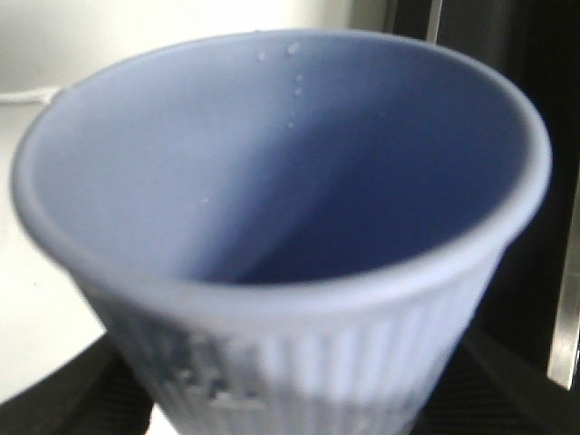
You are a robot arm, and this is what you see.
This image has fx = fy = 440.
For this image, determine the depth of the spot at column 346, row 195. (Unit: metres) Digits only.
0.115
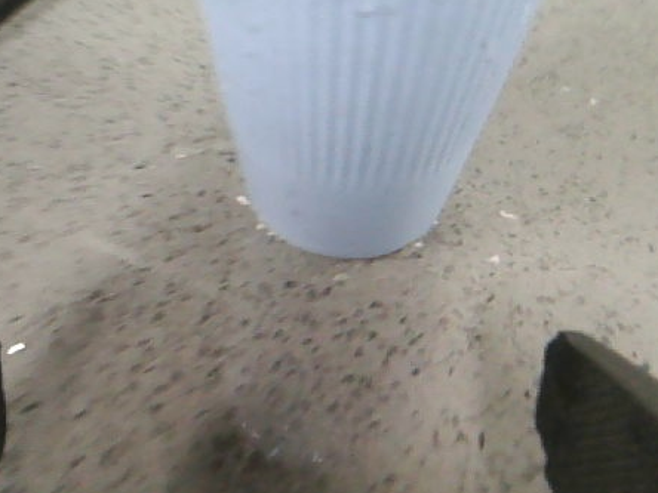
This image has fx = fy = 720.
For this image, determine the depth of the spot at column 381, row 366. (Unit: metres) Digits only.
0.172
